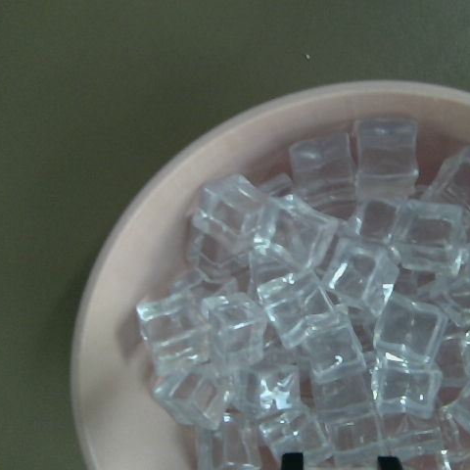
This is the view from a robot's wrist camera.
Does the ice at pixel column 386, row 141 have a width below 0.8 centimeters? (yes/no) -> No
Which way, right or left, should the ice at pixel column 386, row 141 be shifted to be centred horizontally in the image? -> left
